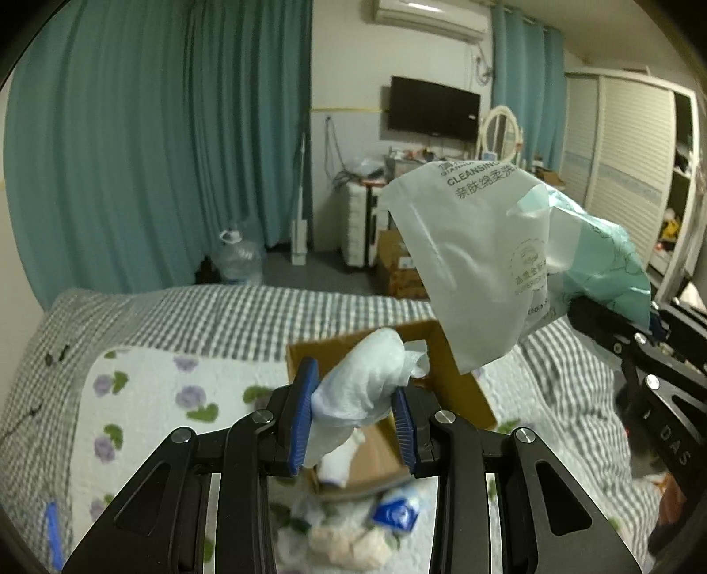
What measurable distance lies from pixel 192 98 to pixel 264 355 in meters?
2.040

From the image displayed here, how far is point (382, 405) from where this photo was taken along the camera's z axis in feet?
0.317

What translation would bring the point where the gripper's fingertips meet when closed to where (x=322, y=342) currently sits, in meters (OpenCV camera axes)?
(-0.035, 0.022, 0.208)

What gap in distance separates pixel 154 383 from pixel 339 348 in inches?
11.33

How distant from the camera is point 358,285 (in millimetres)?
1844

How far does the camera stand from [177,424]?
0.927 feet

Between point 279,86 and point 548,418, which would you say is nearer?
point 548,418

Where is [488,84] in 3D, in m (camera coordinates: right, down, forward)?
(1.103, -1.706, 1.466)

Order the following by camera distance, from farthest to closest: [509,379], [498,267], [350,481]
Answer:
1. [509,379]
2. [350,481]
3. [498,267]

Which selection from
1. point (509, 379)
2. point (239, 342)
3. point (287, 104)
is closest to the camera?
point (509, 379)

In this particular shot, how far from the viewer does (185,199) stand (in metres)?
1.580

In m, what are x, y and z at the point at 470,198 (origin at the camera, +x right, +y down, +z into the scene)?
(0.050, -0.041, 0.100)

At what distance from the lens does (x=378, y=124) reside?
168.0 cm

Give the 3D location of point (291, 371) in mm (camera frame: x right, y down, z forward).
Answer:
(-69, 88, 308)

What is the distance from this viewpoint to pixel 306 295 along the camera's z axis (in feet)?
1.839

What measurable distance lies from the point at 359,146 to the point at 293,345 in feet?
6.086

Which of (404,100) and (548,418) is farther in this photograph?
(404,100)

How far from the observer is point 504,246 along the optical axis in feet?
0.293

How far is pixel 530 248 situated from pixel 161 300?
0.661 meters

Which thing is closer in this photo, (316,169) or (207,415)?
(207,415)

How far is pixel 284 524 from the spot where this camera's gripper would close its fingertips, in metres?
0.268

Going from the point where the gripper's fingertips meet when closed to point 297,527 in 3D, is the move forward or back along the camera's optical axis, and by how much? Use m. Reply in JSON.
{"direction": "forward", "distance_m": 0.097}

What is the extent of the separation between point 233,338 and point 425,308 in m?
0.379

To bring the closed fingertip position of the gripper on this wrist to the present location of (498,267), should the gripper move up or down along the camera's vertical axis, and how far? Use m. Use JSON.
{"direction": "up", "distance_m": 0.046}

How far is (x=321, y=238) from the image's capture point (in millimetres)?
2169

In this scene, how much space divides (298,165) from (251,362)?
72.23 inches

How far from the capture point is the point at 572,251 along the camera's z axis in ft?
0.281
